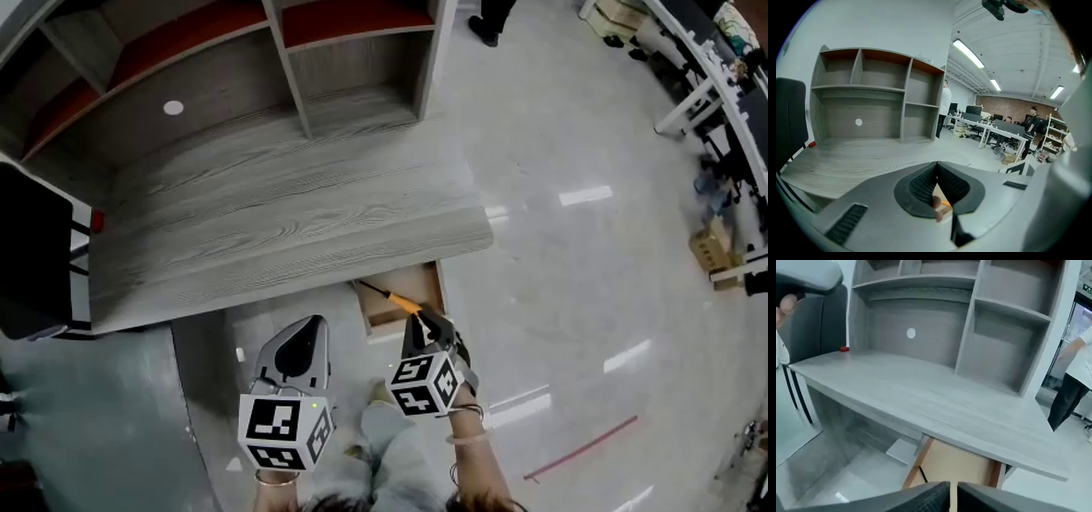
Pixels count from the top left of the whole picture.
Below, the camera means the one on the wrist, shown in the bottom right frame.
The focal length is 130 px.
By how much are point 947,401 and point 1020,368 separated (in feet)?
1.283

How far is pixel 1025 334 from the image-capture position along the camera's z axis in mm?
449

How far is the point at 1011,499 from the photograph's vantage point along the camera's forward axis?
50 millimetres

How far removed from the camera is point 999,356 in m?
0.518

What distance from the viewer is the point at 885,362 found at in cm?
54.6

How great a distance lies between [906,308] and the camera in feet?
2.130

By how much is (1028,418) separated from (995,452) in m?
0.184

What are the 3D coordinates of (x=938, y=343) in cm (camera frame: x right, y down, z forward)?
(1.8, -20.0, 63.2)

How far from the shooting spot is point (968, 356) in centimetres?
56.5

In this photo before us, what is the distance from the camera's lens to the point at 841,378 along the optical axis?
1.188 feet

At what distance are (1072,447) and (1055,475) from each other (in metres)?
2.086

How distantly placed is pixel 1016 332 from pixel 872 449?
113.9 centimetres

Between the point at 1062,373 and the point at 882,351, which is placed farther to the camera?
the point at 1062,373

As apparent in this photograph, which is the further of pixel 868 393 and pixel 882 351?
pixel 882 351

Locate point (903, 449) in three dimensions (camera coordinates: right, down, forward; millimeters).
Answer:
(-177, 340, 658)

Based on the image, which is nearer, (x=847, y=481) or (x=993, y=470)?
(x=993, y=470)

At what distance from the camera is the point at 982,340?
536mm

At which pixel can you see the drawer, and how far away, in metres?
(960,461), 0.281 metres
